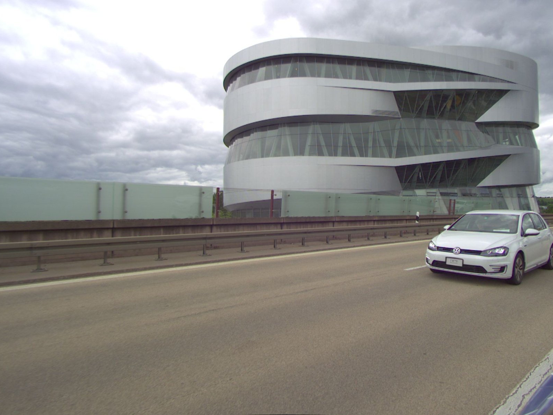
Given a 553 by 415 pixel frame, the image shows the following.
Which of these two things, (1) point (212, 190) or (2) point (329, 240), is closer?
(1) point (212, 190)

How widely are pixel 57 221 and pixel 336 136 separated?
59.0 meters

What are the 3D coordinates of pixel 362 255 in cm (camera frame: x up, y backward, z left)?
(-142, -1046, -263)

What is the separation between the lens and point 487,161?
72927 mm

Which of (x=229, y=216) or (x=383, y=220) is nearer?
(x=229, y=216)

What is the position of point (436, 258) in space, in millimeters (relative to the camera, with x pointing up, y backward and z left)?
(-1077, -7397, -3485)

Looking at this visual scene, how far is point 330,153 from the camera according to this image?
2467 inches

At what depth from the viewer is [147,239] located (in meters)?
8.80

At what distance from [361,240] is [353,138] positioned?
173 feet

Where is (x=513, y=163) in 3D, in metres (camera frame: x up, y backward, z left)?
(9.45, -75.69, -53.38)

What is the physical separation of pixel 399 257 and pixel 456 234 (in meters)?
2.90

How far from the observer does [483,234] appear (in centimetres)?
696

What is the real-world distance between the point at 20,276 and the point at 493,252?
368 inches

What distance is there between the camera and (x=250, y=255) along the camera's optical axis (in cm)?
1016

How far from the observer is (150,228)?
33.4 feet

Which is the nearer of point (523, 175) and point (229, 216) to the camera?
point (229, 216)

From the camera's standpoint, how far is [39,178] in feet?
27.8

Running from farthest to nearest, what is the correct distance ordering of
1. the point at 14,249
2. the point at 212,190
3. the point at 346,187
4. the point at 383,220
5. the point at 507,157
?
the point at 507,157, the point at 346,187, the point at 383,220, the point at 212,190, the point at 14,249

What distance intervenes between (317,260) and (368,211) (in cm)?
803

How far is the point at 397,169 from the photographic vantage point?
6547cm

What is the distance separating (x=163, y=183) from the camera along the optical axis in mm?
10379

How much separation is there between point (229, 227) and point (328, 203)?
195 inches

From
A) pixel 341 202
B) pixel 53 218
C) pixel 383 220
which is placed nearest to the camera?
pixel 53 218
